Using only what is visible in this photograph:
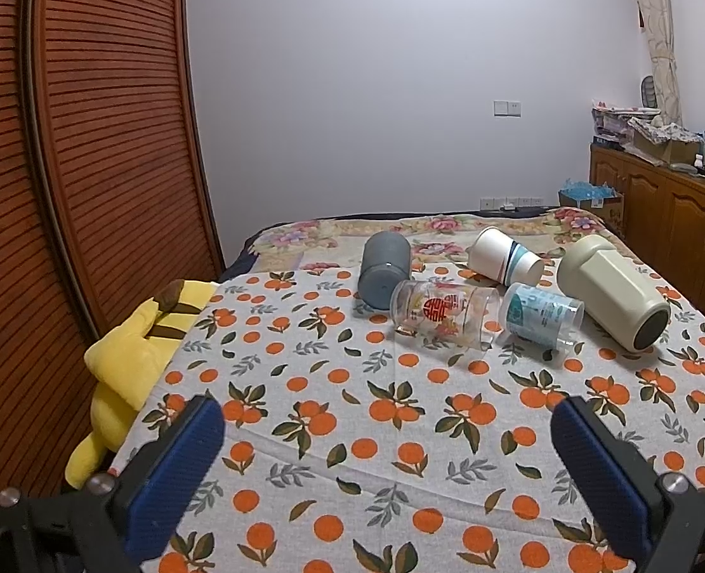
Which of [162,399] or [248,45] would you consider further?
[248,45]

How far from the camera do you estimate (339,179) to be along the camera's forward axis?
226.4cm

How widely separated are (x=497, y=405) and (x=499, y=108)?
215.2 cm

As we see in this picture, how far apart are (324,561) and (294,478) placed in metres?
0.076

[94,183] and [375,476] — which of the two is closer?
[375,476]

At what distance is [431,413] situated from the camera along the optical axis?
32.3 cm

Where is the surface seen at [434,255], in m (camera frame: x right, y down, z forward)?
(0.273, -0.104, 1.272)

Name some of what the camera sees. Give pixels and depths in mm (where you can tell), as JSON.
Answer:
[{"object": "large cream tumbler", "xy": [613, 292], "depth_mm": 352}, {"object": "wooden wardrobe", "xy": [13, 184]}, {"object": "grey cup", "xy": [386, 268], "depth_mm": 457}, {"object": "orange-print cloth", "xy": [394, 438], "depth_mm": 303}, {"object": "white paper cup", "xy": [503, 255], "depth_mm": 478}, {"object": "yellow plush toy", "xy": [133, 362], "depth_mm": 542}]

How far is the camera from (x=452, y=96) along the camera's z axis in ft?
6.523

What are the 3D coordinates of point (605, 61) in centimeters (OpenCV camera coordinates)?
(153.7, -143.0, 174.8)

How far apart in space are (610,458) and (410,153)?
226.0 cm

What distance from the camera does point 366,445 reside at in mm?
298

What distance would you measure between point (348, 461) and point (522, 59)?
2349mm

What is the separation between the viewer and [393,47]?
188.1 centimetres

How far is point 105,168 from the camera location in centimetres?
87.5

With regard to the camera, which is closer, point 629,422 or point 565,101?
point 629,422

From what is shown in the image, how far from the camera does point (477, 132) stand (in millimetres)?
2072

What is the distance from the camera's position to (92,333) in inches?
29.49
